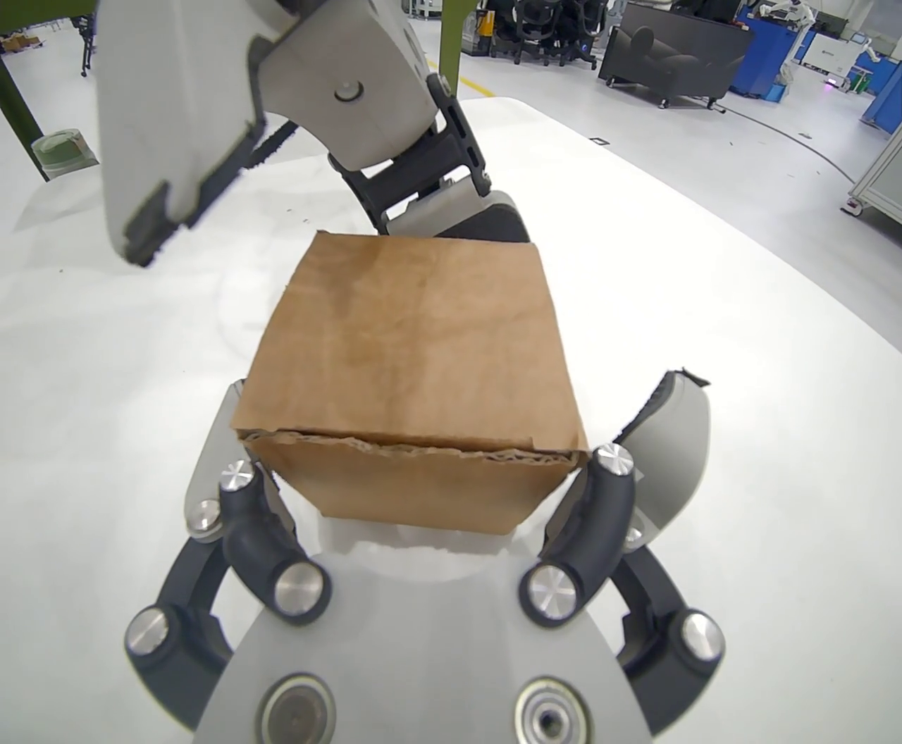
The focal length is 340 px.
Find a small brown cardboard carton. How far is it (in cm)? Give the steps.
Position in the image: (409, 388)
Edges: (249, 372), (573, 393)
Span in the image = sqrt((573 - 249)**2 + (393 - 372)**2) = 325 px
Real span ~ 7.8 cm
Depth = focal length * real span / span in the image = 340 * 7.8 / 325 = 8.2 cm
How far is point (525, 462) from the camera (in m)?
0.075
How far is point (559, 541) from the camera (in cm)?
6.5
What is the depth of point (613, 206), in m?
0.290
